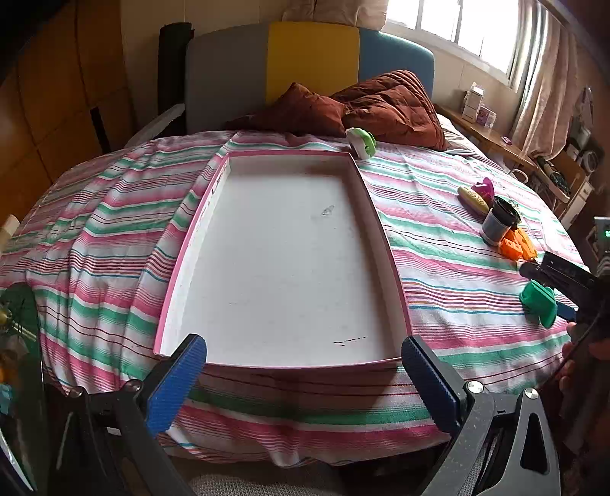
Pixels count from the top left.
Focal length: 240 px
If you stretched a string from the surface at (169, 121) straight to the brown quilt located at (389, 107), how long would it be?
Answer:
81.0 centimeters
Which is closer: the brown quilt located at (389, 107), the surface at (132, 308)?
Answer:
the surface at (132, 308)
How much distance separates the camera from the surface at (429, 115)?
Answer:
46.8 centimeters
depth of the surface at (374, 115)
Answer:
41.5 centimeters
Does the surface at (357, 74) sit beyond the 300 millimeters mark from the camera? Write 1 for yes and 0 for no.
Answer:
1
